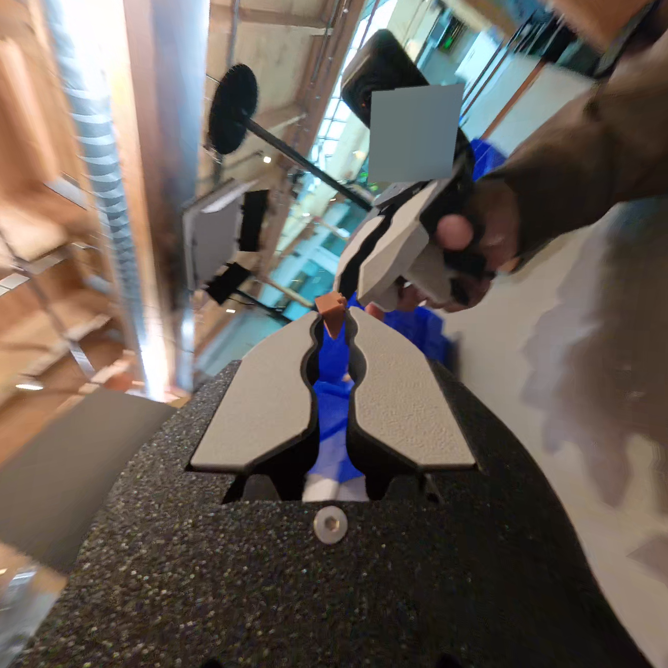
deeper object, the point at <243, 595> vs the point at <112, 334>: the point at <112, 334>
the point at <164, 531> distance to camera: 5.2 centimetres
lens-to-point at <619, 110> distance: 20.9 centimetres
the point at <604, 526> depth from viewpoint: 15.7 centimetres
measured depth of the point at <75, 119>: 154.8 centimetres
camera range to the point at <38, 125>: 207.5 centimetres
Euclidean distance the point at <243, 595> to the point at <38, 125>: 337.3 centimetres
